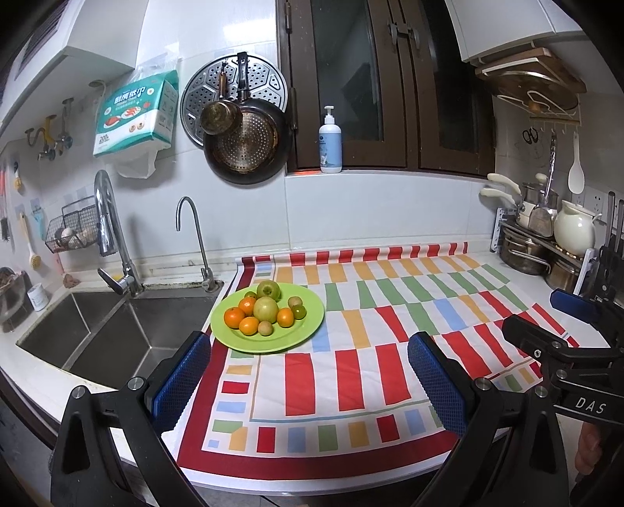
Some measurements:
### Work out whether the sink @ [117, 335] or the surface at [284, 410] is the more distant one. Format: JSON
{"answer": "sink @ [117, 335]"}

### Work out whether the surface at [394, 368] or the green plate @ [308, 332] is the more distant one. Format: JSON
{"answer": "green plate @ [308, 332]"}

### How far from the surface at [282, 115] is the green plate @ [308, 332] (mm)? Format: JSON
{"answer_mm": 497}

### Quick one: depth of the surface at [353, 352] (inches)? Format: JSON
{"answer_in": 14.4}

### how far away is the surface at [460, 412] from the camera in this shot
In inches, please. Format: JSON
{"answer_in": 2.2}

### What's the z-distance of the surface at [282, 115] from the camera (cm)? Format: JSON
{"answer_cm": 50.4}

